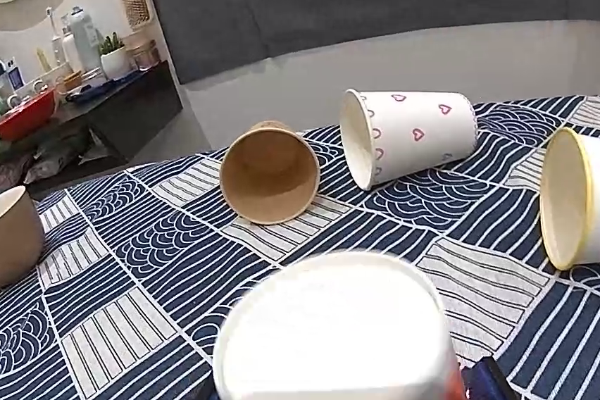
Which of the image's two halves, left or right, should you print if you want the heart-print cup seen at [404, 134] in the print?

right

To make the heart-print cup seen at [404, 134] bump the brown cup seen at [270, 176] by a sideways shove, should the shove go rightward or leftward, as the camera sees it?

leftward

